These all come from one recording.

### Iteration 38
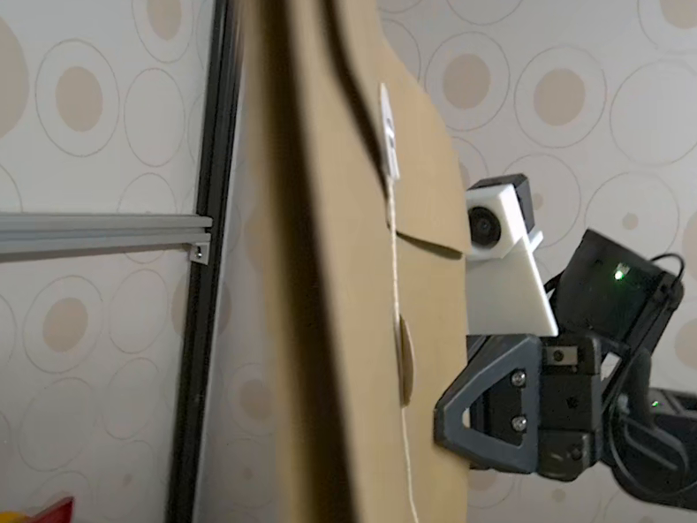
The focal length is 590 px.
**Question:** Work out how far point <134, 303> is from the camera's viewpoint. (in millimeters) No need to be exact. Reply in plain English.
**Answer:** 795 millimetres from the camera.

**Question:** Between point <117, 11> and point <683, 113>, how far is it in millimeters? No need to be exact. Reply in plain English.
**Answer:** Estimated: 622 millimetres.

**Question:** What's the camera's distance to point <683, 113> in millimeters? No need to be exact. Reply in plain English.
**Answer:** Estimated at 650 millimetres.


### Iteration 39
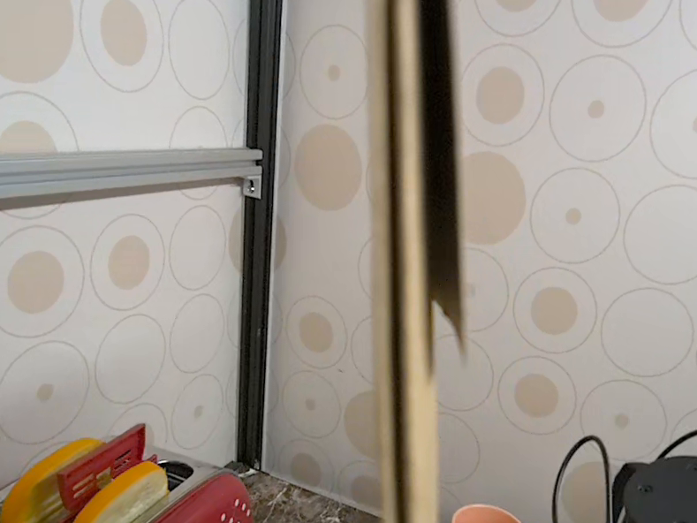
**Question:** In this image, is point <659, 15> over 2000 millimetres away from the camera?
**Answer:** no

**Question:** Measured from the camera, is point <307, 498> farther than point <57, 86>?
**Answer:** yes


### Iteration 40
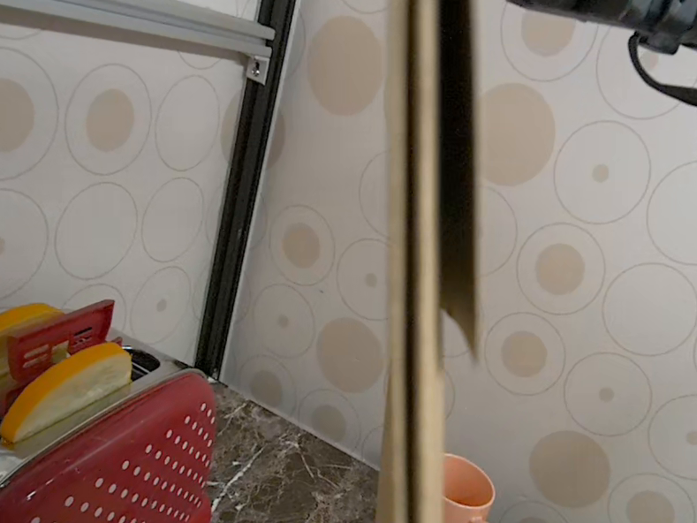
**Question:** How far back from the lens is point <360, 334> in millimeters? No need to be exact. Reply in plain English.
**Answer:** It's about 833 millimetres away.

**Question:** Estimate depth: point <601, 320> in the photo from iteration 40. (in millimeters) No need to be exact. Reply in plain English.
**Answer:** 680 millimetres or so.


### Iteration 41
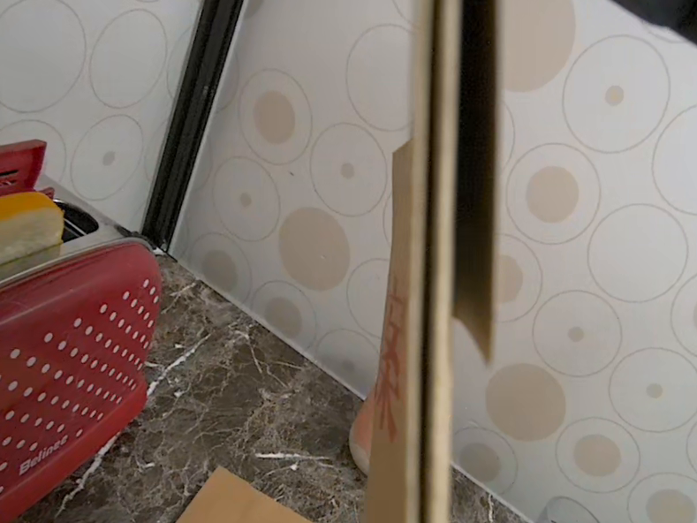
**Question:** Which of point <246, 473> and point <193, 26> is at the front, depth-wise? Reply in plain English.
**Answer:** Point <246, 473> is closer to the camera.


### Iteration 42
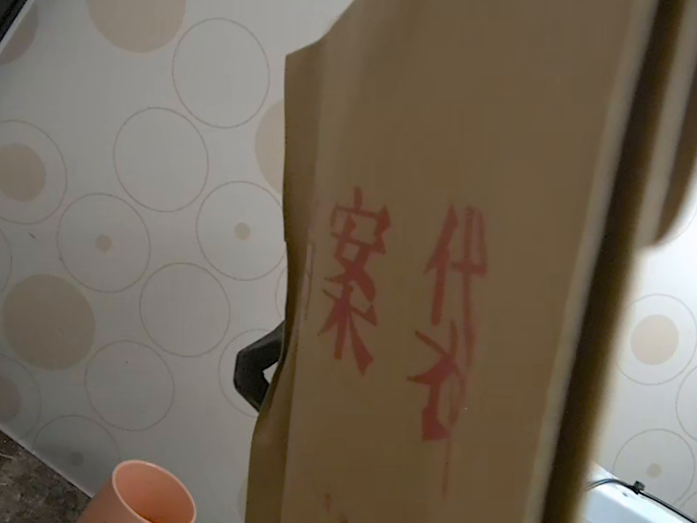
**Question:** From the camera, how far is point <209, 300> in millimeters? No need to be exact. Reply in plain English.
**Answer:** Somewhere near 722 millimetres.

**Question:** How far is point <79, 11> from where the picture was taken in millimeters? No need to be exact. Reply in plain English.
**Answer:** Roughly 717 millimetres from the viewpoint.

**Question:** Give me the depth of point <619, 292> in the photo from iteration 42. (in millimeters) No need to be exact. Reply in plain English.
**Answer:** Point <619, 292> in the photo from iteration 42 sits about 58 millimetres away.

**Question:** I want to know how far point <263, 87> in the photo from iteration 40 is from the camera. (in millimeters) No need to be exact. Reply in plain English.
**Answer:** That's 811 millimetres.

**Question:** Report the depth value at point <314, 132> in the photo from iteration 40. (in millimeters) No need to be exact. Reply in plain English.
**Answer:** I'd say 818 millimetres.

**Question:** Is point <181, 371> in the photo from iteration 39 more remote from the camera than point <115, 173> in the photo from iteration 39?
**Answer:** yes

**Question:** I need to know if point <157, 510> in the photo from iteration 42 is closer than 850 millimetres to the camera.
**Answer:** yes

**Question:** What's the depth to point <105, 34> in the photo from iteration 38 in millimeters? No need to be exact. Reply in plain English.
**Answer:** That's 697 millimetres.

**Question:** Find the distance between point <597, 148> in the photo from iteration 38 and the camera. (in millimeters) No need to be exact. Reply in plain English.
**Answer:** It's roughly 687 millimetres from the lens.

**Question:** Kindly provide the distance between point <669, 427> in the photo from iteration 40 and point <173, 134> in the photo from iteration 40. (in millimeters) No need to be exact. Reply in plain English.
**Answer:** ~668 millimetres

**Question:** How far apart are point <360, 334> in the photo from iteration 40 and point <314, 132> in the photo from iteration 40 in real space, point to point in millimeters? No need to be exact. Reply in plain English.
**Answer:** 257 millimetres or so.

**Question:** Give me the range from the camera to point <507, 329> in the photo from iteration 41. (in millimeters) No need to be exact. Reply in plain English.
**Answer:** Estimated at 717 millimetres.

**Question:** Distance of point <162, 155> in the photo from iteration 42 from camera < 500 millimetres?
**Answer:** no

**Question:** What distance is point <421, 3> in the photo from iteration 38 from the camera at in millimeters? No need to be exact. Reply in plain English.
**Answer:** 767 millimetres from the camera.

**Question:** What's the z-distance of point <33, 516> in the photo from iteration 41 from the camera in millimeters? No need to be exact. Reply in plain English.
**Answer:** 474 millimetres.

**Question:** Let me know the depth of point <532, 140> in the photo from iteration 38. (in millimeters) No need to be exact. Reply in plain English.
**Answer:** Looks like 717 millimetres.

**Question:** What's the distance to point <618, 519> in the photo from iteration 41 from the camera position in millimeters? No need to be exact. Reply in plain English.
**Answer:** It's 709 millimetres away.

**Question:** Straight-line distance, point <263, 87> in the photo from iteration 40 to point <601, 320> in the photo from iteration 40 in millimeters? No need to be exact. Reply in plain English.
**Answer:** Estimated: 503 millimetres.

